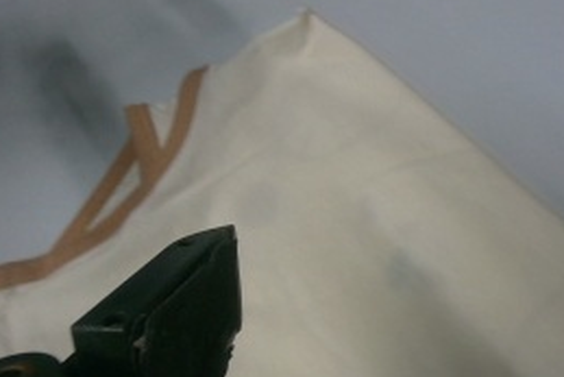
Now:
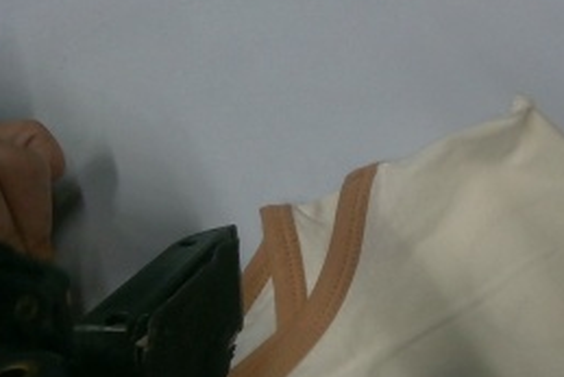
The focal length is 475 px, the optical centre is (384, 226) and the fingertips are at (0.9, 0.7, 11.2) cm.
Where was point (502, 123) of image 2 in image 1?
[291, 22]
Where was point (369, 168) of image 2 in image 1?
[200, 70]
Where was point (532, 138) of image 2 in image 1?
[312, 31]
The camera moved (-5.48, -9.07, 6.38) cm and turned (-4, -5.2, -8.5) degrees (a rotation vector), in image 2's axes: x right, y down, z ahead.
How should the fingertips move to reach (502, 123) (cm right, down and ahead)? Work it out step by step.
Match in image 1: (291, 22)
Lens distortion: small
Corrected for the turn = (291, 22) rotated by (4, 5.2, 8.5) degrees = (367, -25)
Parallax in y = -25 - 123 = -148 px
Pixels from centre = -25 - 226 = -251 px
Depth = (focal length * move down - pixels from centre * move ahead) / parallax = (475 * (-9.07) - (-251) * 6.38) / (-148) = (-4308.25 - (-1601.38)) / (-148) = -2706.87 / (-148) = 18.3 cm
Right of the camera = (x - centre x) * depth / focal length = (502 - 384) * 18.3 / 475 = 4.5 cm
Down from the camera = (y - centre y) * depth / focal length = (123 - 226) * 18.3 / 475 = -4.0 cm
From the fingertips = (right, down, depth) - fingertips = (4.5, -4.0, 18.3) - (0.9, 0.7, 11.2) = (3.6, -4.7, 7.1) cm
Between the fingers? no
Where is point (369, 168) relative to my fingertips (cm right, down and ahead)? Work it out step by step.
Match in image 1: (200, 70)
Lens distortion: small
Corrected for the turn = (200, 70) rotated by (4, 5.2, 8.5) degrees = (271, 15)
Parallax in y = 15 - 168 = -153 px
Pixels from centre = 15 - 226 = -211 px
Depth = (focal length * move down - pixels from centre * move ahead) / parallax = (475 * (-9.07) - (-211) * 6.38) / (-153) = (-4308.25 - (-1346.18)) / (-153) = -2962.07 / (-153) = 19.4 cm
Right of the camera = (x - centre x) * depth / focal length = (369 - 384) * 19.4 / 475 = -0.6 cm
Down from the camera = (y - centre y) * depth / focal length = (168 - 226) * 19.4 / 475 = -2.4 cm
From the fingertips = (right, down, depth) - fingertips = (-0.6, -2.4, 19.4) - (0.9, 0.7, 11.2) = (-1.5, -3.1, 8.2) cm
Between the fingers? no
